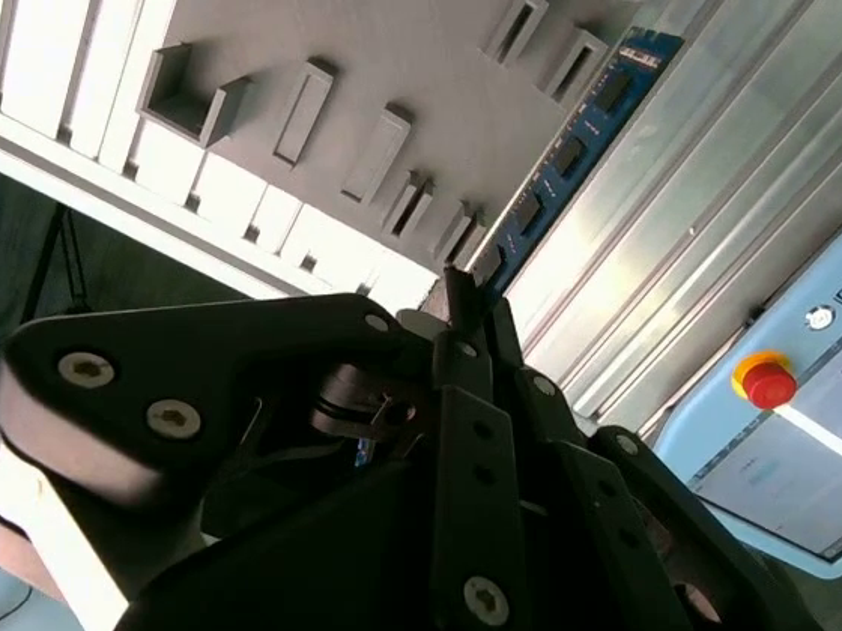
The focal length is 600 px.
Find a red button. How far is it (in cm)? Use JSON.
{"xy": [770, 383], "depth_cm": 36.7}
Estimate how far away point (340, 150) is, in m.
0.342
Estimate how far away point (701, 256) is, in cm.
37.9
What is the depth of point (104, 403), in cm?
7.1
